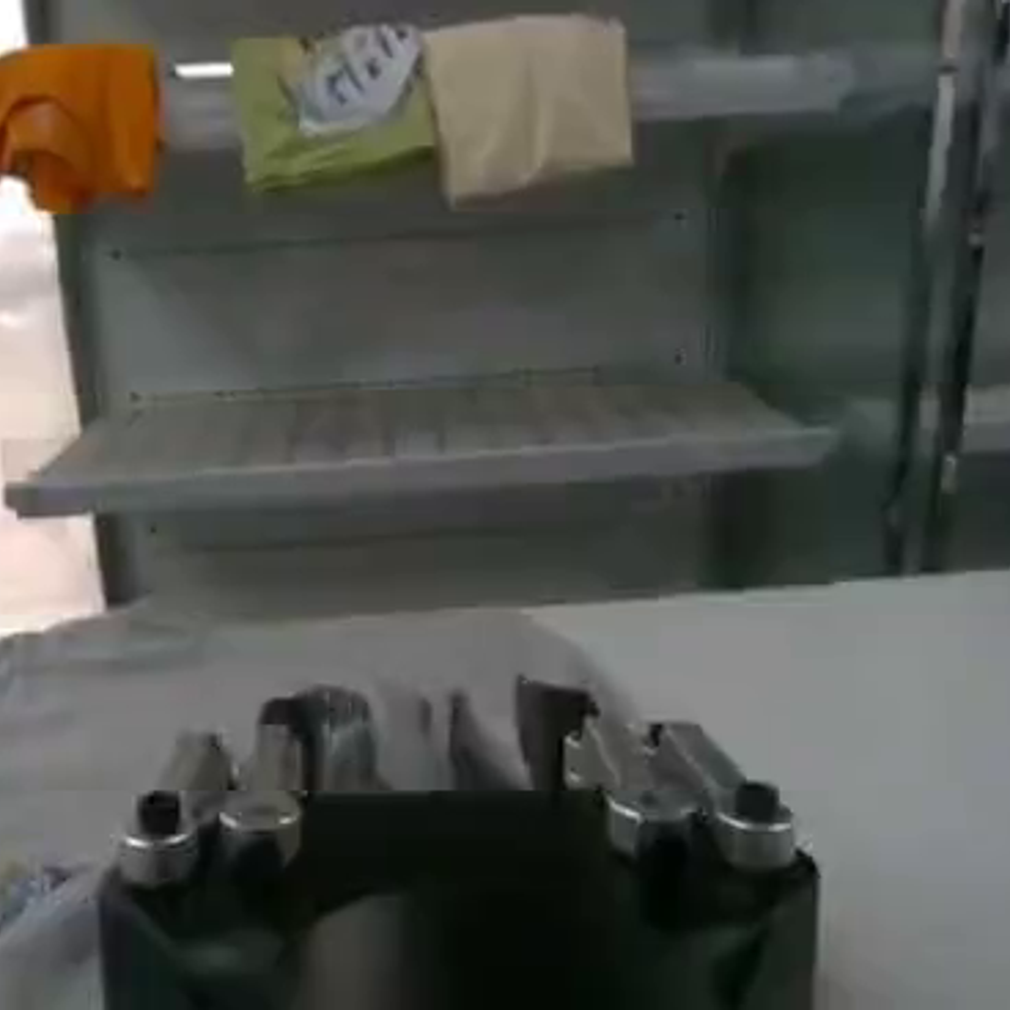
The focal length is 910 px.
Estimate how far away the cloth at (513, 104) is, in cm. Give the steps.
True span ≈ 18.6 cm
Edge pixels: (436, 117), (626, 87)
Span in the image = √((626 − 436)² + (117 − 87)²) = 192 px
Distance from the camera = focal length × true span ÷ span in the image = 910 × 18.6 ÷ 192 = 88.2 cm
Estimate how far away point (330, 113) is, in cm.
86.8
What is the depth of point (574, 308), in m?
1.303
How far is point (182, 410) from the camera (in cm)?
125.4
